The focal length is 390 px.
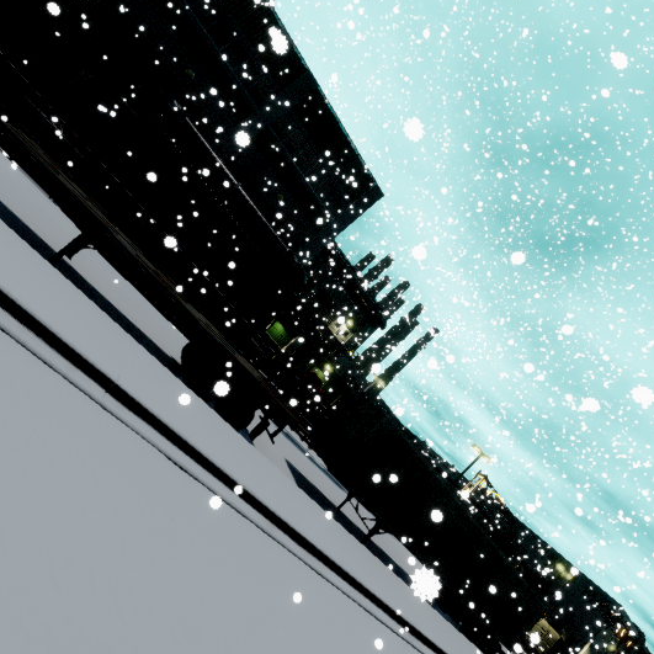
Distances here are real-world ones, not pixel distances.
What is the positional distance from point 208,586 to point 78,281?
8.82 m

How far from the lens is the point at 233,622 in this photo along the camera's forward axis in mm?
4481

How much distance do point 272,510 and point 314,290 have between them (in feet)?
124

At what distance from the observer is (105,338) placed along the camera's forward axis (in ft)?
23.9

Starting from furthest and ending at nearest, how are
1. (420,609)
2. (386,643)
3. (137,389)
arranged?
(420,609) → (386,643) → (137,389)

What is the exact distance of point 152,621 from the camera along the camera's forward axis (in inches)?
139

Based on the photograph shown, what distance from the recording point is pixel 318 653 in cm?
557

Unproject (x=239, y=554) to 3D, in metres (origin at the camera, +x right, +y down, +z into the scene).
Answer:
(-1.29, 3.38, 5.85)

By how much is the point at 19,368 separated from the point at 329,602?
6514 mm

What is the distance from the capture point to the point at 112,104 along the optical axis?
21.6 metres

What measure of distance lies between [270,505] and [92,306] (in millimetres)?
5380

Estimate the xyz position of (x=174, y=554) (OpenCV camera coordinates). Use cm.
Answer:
(-175, 262, 455)

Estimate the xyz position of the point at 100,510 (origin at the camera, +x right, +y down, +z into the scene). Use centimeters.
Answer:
(-231, 188, 407)

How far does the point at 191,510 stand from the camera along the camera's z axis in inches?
222

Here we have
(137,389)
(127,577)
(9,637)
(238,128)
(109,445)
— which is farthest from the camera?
(238,128)

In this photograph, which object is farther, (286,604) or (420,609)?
(420,609)

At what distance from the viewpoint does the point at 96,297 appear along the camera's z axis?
10.7 metres

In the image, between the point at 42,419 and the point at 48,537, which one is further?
the point at 42,419

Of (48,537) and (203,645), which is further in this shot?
(203,645)

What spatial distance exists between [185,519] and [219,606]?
1.23 metres

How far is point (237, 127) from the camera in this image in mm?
23555

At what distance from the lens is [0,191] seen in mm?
10682

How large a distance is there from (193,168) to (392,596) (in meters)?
18.8
